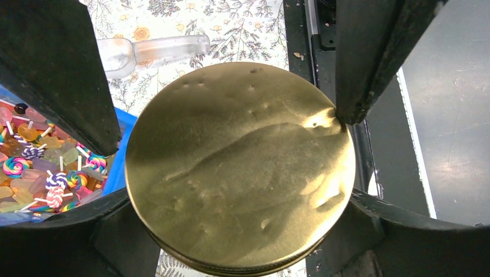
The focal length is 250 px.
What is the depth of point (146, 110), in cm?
9.7
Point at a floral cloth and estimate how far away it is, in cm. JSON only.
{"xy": [242, 23], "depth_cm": 41.4}
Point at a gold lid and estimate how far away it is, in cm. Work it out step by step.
Position in the image: (240, 163)
Edge pixels: (151, 101), (326, 233)
Apparent span = sqrt((326 - 151)^2 + (233 - 101)^2) = 219 px
Actual span ≈ 7.9 cm
Depth = focal length * actual span / apparent span = 250 * 7.9 / 219 = 9.0 cm
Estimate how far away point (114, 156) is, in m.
0.304
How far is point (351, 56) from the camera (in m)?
0.077
